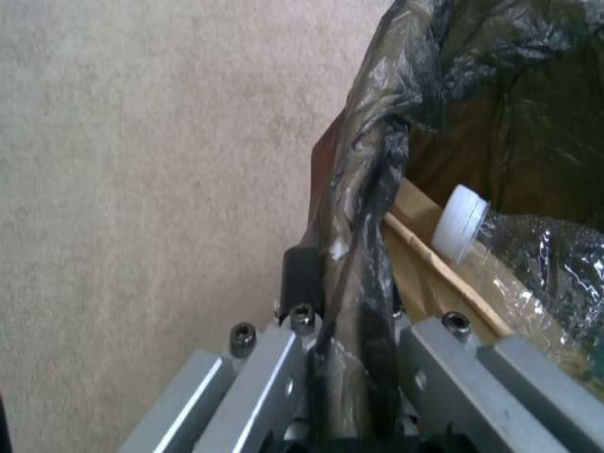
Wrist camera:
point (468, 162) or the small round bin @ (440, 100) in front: the small round bin @ (440, 100)
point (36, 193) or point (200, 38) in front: point (36, 193)
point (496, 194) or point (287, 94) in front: point (496, 194)
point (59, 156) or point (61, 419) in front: point (61, 419)
